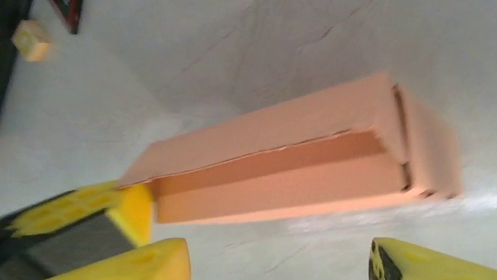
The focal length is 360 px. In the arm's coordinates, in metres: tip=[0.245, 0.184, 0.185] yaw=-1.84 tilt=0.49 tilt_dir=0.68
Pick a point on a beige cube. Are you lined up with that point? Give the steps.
Beige cube: at (32, 39)
Going straight down, the gripper lands at: (334, 184)
Offset right in the picture: about -0.338 m
Offset up in the picture: about 0.072 m
Picture right, in the arm's axes = (cos(yaw), sin(yaw)) = (cos(-1.84), sin(-1.84)) = (-0.266, -0.964)
Picture up, in the arm's axes = (-sin(yaw), cos(yaw)) = (0.964, -0.266)
Move = offset right * picture right + offset up * picture up = -0.338 * (-0.266, -0.964) + 0.072 * (0.964, -0.266) = (0.159, 0.307) m
New position = tip + move = (0.245, 0.184) + (0.159, 0.307) = (0.404, 0.491) m
Length of the move = sqrt(0.159^2 + 0.307^2) = 0.346 m
Lined up (within 0.02 m)? 0.346 >= 0.02, so no
